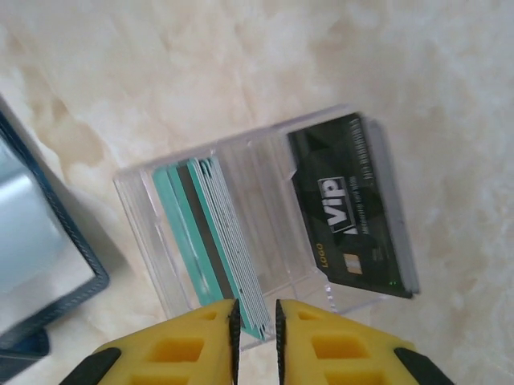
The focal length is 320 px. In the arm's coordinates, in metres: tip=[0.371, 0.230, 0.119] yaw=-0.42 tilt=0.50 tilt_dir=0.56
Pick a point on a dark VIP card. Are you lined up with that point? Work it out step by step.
Dark VIP card: pixel (353, 208)
Spot straight below the gripper: (224, 270)
Gap right in the picture ≈ 0.065 m
Gap up in the picture ≈ 0.026 m
Picture right, in the arm's axes = (cos(yaw), sin(yaw)) = (cos(-0.42), sin(-0.42)) = (0.913, -0.408)
Picture up, in the arm's axes = (-sin(yaw), cos(yaw)) = (0.408, 0.913)
Move = gap right * picture right + gap up * picture up = 0.065 * (0.913, -0.408) + 0.026 * (0.408, 0.913) = (0.070, -0.003) m
Target = tip + move = (0.371, 0.230) + (0.070, -0.003) = (0.441, 0.227) m
Distance to move = sqrt(0.070^2 + (-0.003)^2) = 0.070 m
Lined up (within 0.02 m)? 0.070 >= 0.02, so no
